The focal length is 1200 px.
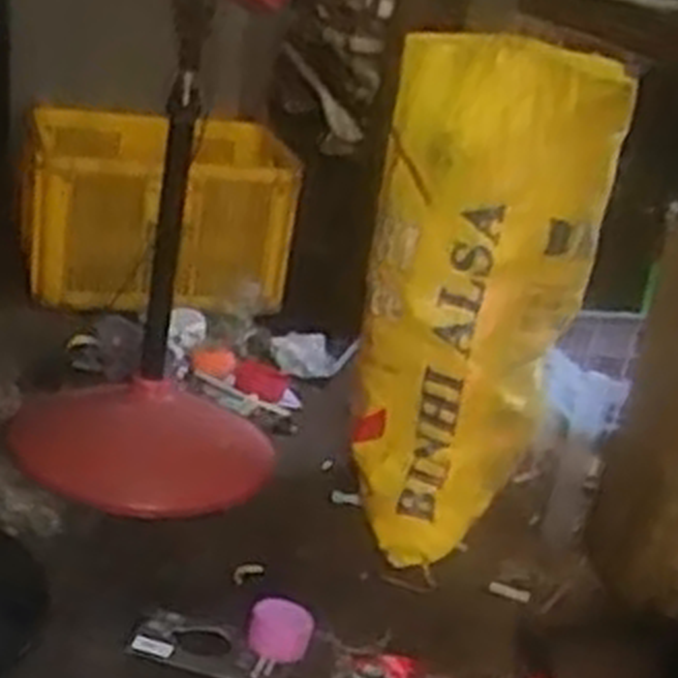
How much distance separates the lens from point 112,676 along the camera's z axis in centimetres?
127.8

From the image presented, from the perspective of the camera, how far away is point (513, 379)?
5.261 ft

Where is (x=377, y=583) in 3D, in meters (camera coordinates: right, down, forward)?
(0.052, 0.323, 1.578)

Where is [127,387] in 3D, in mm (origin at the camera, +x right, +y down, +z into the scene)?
(-319, 72, 1800)

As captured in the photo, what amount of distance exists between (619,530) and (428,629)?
1.081 ft

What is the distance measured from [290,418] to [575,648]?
0.708 meters

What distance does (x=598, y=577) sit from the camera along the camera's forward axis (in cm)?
169.0

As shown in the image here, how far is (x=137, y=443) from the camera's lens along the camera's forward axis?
178.0 cm

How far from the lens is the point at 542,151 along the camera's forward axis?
1514 mm

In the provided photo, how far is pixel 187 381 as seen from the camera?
1.961 meters

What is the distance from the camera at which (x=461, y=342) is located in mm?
1551

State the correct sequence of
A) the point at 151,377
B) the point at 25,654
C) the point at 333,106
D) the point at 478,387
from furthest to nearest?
the point at 333,106
the point at 151,377
the point at 478,387
the point at 25,654

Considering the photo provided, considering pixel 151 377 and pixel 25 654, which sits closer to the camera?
pixel 25 654

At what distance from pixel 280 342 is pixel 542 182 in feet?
2.412

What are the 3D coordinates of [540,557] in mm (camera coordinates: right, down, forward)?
(278, 302, 1672)

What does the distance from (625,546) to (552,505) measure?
0.537ft

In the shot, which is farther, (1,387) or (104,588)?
(1,387)

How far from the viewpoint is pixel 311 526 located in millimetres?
1671

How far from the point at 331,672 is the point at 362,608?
0.213m

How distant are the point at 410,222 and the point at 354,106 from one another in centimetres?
103.3

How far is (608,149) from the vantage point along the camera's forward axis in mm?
1546

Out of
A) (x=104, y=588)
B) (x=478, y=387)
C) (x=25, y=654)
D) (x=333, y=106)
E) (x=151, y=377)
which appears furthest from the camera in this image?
(x=333, y=106)
